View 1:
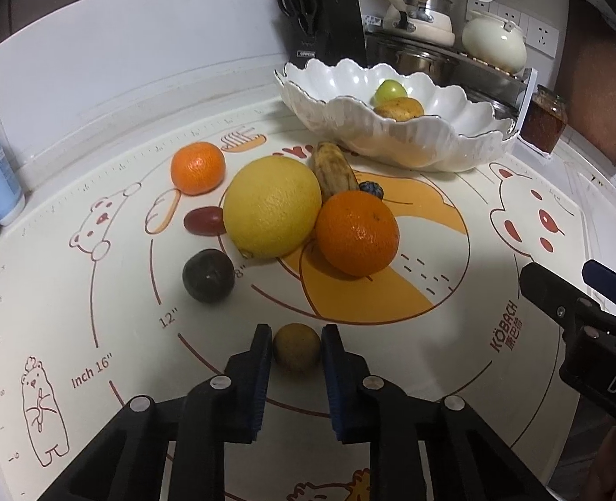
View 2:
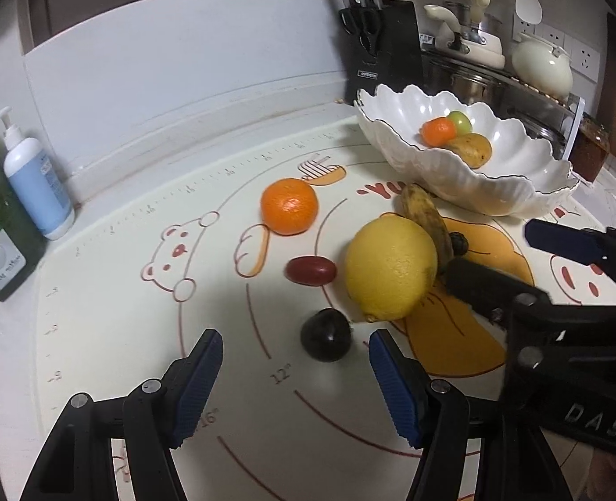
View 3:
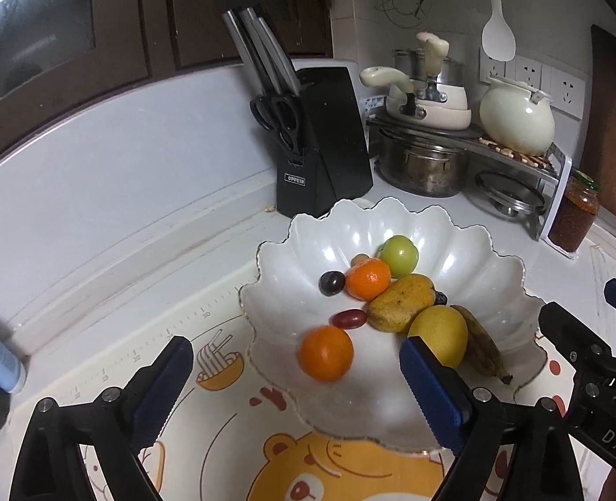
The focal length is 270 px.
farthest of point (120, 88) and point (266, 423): point (120, 88)
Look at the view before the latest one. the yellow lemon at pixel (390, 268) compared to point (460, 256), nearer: the yellow lemon at pixel (390, 268)
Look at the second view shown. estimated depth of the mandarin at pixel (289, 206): 19.5 centimetres
